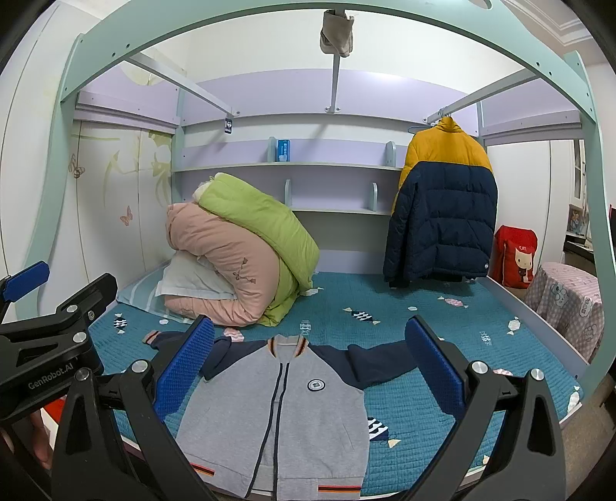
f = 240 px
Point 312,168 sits 1.22 metres from the camera.
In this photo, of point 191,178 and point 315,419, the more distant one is point 191,178.
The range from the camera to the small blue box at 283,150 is 1.18 metres.
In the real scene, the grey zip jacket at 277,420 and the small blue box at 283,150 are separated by 1.18 metres, point to point.
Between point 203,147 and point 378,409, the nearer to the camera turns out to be point 378,409.
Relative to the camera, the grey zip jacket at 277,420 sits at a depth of 0.48 metres.
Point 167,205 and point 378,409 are 1.46 metres apart.
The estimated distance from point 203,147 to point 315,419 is 1.47 metres.
